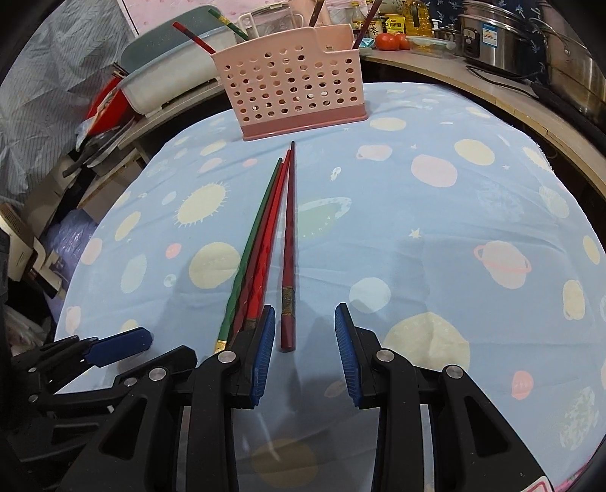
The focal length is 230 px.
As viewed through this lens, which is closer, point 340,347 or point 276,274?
point 340,347

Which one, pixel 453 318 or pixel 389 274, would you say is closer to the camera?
pixel 453 318

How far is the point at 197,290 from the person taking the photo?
0.549 feet

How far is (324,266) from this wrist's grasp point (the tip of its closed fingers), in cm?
4.1

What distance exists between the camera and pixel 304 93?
0.828ft

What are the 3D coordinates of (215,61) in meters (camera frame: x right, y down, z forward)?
(-0.115, -0.249, 0.209)

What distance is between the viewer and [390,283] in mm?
137

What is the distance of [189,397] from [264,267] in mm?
108

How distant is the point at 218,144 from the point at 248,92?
0.107 metres

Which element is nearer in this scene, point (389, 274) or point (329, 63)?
point (389, 274)

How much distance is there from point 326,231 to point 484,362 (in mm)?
140

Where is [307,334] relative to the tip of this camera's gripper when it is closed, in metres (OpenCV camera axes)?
(0.000, 0.010, 0.001)

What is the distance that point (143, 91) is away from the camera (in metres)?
0.452

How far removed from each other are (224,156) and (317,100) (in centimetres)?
14.9

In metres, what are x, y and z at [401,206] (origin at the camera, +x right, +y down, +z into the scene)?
(0.077, -0.038, 0.172)

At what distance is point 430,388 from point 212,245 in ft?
0.612

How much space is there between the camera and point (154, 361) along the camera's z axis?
95mm

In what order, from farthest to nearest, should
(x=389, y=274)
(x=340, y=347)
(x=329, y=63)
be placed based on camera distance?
(x=329, y=63) > (x=389, y=274) > (x=340, y=347)

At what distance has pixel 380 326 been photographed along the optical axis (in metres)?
0.123

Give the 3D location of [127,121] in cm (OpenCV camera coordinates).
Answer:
(-65.0, -48.9, 57.1)

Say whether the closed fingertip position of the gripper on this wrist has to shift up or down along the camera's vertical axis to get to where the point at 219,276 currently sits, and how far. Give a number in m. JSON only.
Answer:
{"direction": "up", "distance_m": 0.020}

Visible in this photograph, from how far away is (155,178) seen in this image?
0.328 m

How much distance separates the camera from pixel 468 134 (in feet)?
0.720

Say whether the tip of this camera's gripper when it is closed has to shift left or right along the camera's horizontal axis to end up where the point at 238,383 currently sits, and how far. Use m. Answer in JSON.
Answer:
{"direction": "left", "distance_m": 0.023}

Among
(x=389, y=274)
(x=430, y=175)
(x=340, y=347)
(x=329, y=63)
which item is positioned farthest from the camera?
(x=329, y=63)

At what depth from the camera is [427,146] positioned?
0.708ft

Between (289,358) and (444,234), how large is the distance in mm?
133
